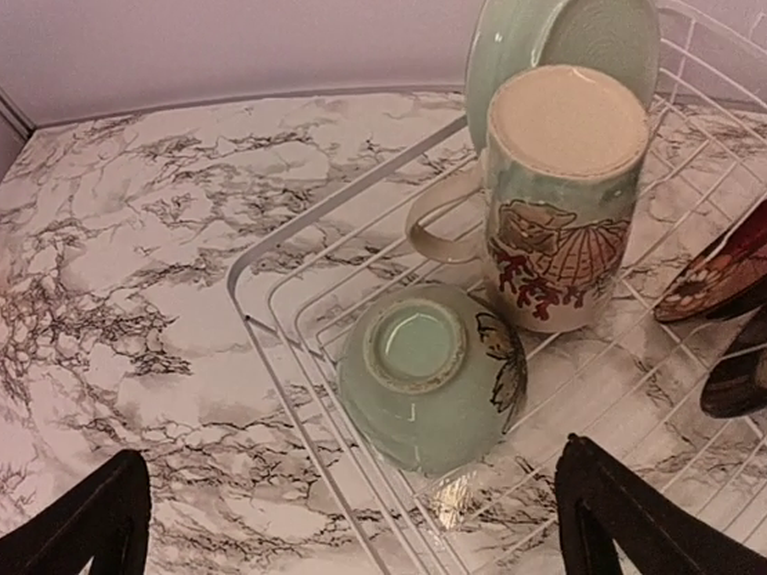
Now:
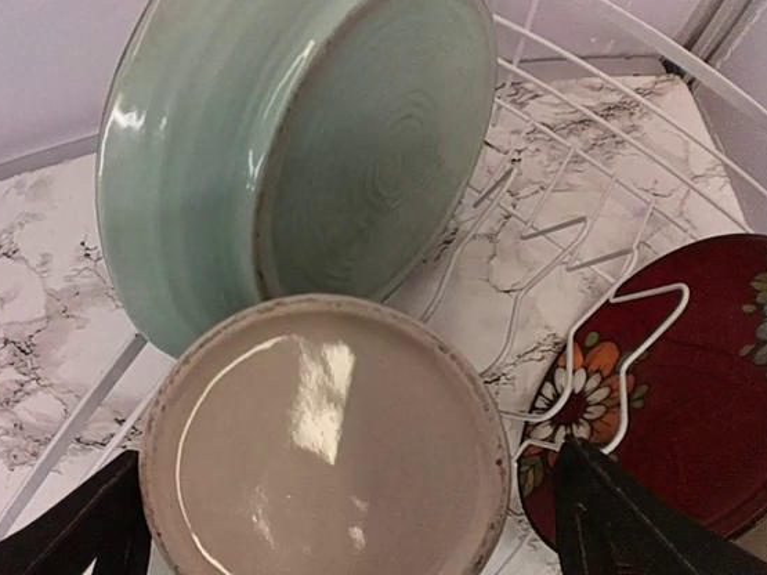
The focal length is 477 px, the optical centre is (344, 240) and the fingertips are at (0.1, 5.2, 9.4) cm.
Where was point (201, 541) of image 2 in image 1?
[516, 129]
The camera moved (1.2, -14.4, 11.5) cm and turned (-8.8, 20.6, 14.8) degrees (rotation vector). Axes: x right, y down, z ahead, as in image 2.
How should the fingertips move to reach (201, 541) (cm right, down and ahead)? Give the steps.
Same point in image 1: (516, 129)
Lens distortion: too large to triangulate
Depth: about 7.8 cm
Right of the camera: about -2.8 cm
Down from the camera: about 5.9 cm
Offset = (right, down, depth) - fingertips = (-2.8, 5.9, 7.8) - (0.1, 5.2, 9.4) = (-2.9, 0.7, -1.6) cm
Would the fingertips close on that exact spot? maybe
